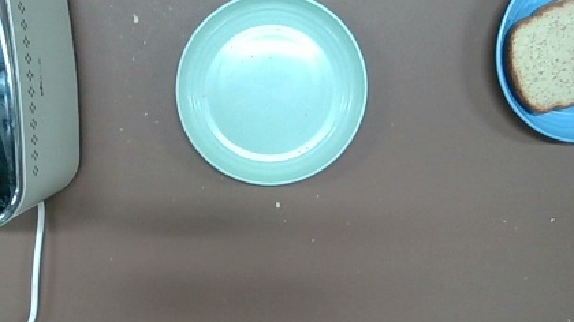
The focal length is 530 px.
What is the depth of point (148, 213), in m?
0.60
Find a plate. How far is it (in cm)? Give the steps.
Location: (271, 81)
Endpoints: (176, 88), (366, 88)
Size in pixels = 366 - 176 = 190 px
Physical size ≈ 19.8 cm
Depth = focal length * physical size / size in pixels = 530 * 19.8 / 190 = 55.2 cm
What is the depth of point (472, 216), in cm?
60.0
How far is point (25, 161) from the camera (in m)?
0.42
